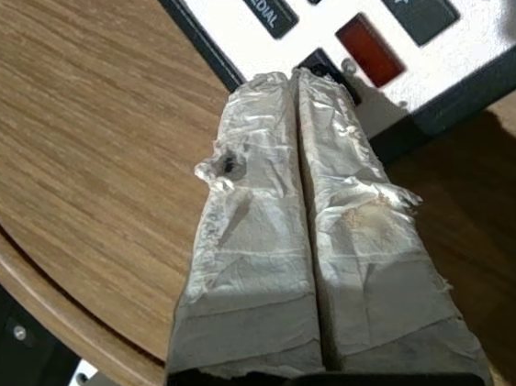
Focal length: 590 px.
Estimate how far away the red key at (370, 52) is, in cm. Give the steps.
Actual size ≈ 1.5 cm
Opposite edges: (348, 23), (391, 80)
Size in the image = √((391 - 348)² + (80 - 23)²) = 71 px
Depth = focal length · actual size / size in the image = 590 · 1.5 / 71 = 12.5 cm
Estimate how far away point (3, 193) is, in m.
0.24
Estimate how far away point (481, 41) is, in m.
0.11
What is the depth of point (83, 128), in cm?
21.6
